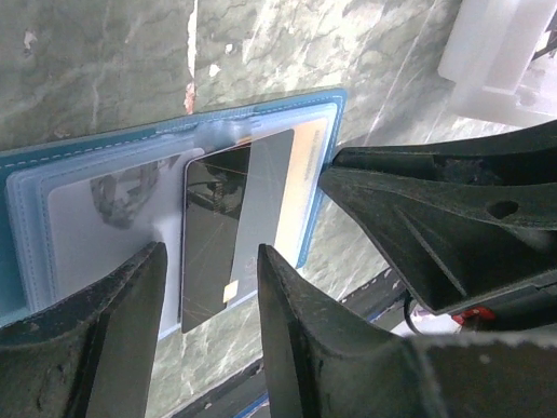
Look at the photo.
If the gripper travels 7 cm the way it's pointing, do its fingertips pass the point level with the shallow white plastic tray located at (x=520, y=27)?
No.

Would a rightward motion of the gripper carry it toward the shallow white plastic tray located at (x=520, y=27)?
Yes.

